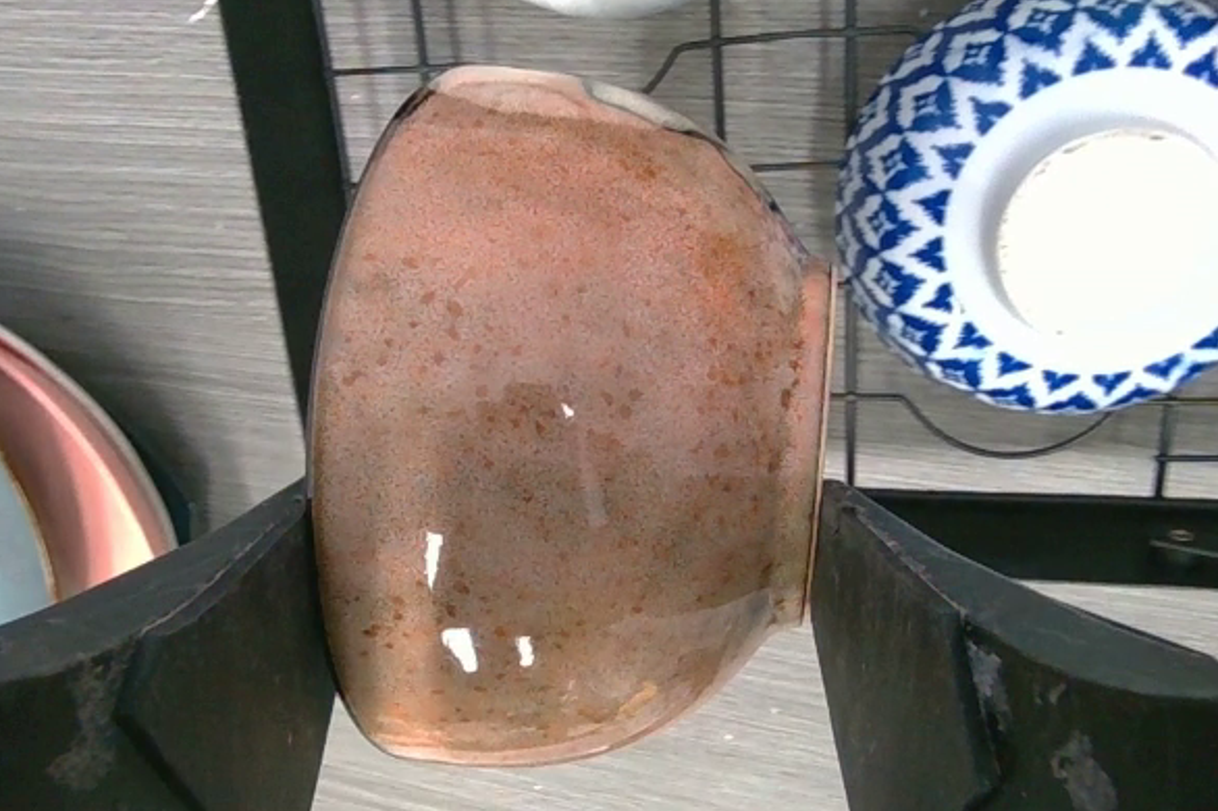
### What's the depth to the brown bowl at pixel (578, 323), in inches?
4.4 inches

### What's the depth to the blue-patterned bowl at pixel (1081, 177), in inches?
7.5 inches

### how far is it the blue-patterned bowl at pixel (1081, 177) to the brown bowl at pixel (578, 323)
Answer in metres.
0.137 metres

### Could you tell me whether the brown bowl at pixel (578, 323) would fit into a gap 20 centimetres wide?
yep

